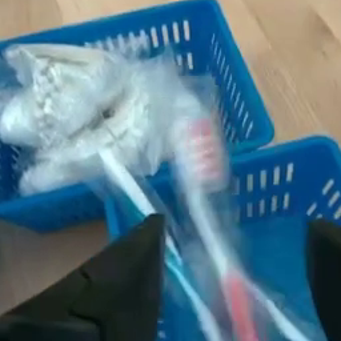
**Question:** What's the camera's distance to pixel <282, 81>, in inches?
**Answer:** 11.3 inches

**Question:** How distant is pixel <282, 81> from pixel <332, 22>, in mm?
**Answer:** 71 millimeters

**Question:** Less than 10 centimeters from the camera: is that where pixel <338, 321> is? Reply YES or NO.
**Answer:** YES

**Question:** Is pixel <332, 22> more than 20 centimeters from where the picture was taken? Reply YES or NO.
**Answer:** YES

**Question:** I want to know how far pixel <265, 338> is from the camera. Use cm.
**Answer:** 16.9 centimeters

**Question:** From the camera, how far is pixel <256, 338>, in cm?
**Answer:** 16.8 centimeters

